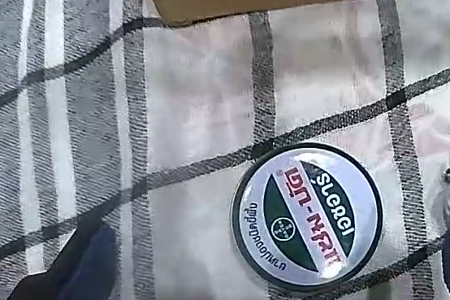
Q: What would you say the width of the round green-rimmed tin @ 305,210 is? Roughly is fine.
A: 47 mm
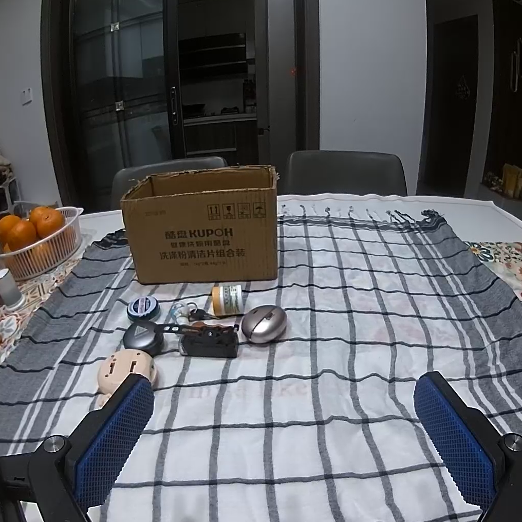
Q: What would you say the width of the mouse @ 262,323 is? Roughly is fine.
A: 57 mm
